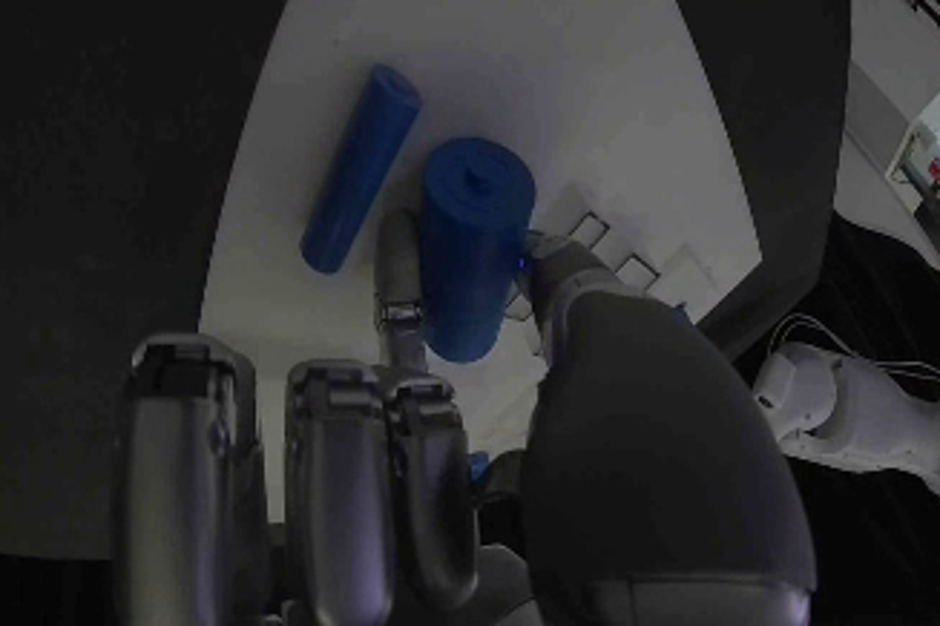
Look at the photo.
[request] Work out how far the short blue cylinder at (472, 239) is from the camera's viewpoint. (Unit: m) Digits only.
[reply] 0.103
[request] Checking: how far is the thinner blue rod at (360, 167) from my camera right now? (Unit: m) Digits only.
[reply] 0.091
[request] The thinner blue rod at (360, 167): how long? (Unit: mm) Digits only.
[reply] 51
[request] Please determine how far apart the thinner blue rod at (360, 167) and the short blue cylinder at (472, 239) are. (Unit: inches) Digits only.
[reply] 1.3
